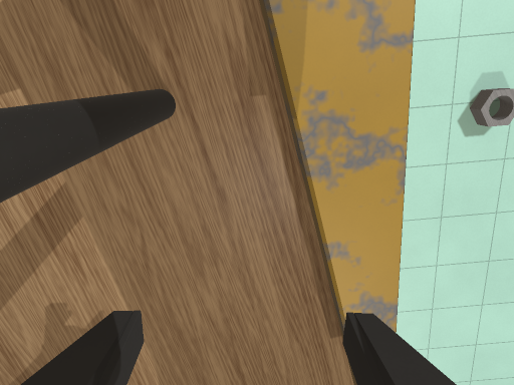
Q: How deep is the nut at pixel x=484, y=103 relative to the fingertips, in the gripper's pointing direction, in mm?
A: ~65 millimetres
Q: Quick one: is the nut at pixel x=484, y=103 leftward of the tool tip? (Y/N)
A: N
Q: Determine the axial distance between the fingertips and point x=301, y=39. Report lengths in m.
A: ~0.074 metres
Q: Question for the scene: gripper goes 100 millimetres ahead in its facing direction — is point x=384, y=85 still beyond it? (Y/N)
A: N
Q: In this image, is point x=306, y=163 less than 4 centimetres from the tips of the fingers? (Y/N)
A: N
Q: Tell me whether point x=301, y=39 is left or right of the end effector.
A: Right
